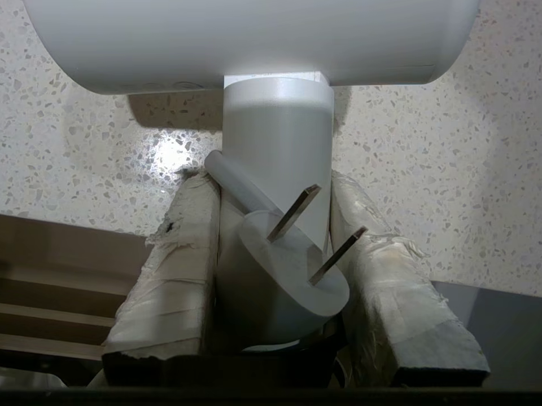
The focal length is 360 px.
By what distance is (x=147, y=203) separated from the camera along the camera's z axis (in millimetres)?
226

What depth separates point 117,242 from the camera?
0.76 metres

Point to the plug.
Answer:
[283,271]

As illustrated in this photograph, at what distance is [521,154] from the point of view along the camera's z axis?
270mm

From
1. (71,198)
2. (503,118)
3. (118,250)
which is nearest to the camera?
(71,198)

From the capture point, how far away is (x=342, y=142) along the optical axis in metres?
0.24

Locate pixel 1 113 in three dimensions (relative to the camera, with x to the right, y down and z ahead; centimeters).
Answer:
(-16.1, -5.4, 20.4)

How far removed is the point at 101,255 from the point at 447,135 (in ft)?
2.33

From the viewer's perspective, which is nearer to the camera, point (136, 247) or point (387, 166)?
point (387, 166)

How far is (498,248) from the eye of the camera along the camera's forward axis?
27.4cm

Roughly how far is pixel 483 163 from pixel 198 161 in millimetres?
197

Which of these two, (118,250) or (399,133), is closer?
(399,133)

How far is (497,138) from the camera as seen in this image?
0.27 metres

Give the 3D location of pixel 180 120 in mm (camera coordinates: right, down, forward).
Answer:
(-58, -52, 227)

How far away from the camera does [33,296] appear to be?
71.7 centimetres

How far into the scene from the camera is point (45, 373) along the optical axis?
77.8 centimetres

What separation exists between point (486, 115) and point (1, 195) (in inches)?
12.61

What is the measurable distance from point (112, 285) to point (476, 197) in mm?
721
